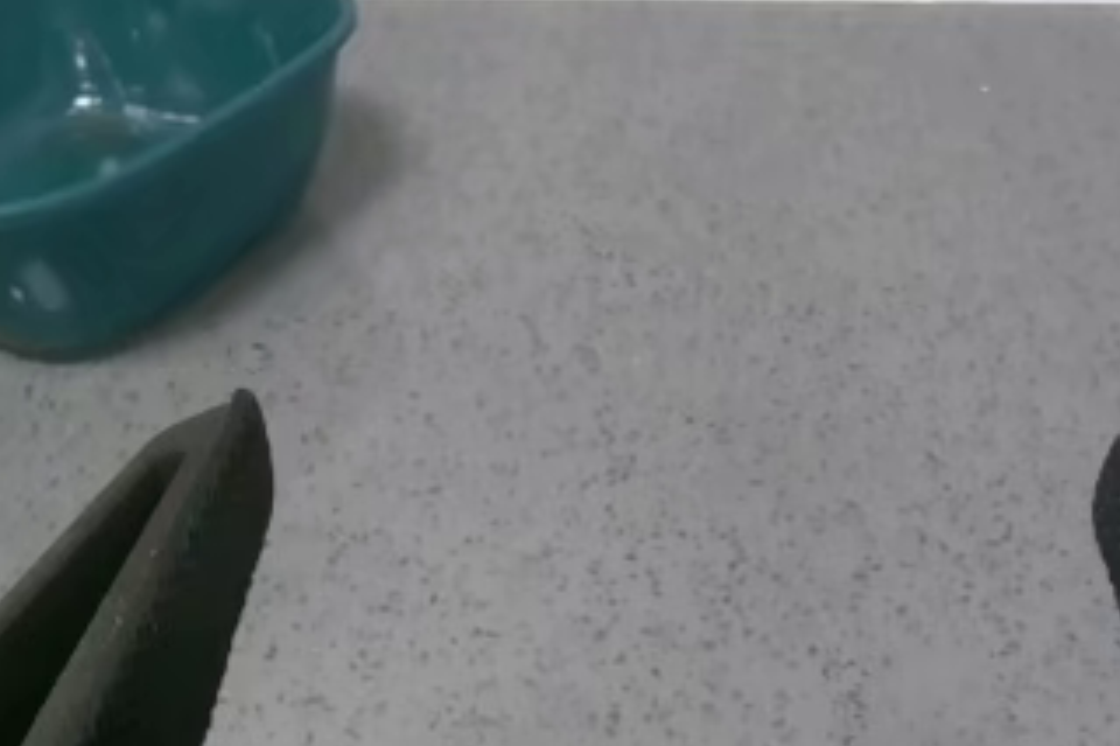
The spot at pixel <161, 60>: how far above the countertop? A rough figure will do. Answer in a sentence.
The spot at pixel <161, 60> is 3 centimetres above the countertop.
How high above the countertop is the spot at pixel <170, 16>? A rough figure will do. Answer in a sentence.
The spot at pixel <170, 16> is 5 centimetres above the countertop.
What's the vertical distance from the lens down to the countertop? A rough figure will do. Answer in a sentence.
The camera is 25 centimetres above the countertop.
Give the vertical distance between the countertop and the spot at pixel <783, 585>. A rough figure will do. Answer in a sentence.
Relative to the countertop, the height of the spot at pixel <783, 585> is 0 centimetres.
